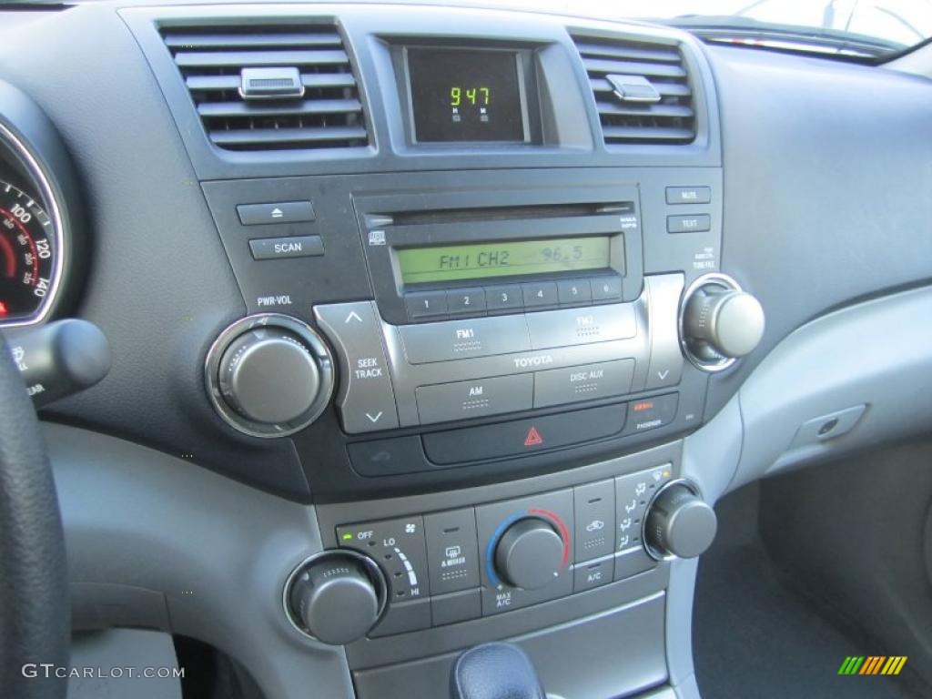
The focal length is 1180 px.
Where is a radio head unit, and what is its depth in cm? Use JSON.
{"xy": [502, 258], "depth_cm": 59.7}
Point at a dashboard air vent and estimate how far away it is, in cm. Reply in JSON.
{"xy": [269, 85], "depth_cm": 55.5}
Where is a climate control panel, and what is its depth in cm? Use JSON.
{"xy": [518, 549], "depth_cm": 60.4}
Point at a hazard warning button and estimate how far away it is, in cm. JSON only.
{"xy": [522, 435], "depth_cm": 60.8}
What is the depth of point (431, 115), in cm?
59.5
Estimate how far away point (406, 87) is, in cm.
59.0
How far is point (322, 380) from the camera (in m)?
0.551
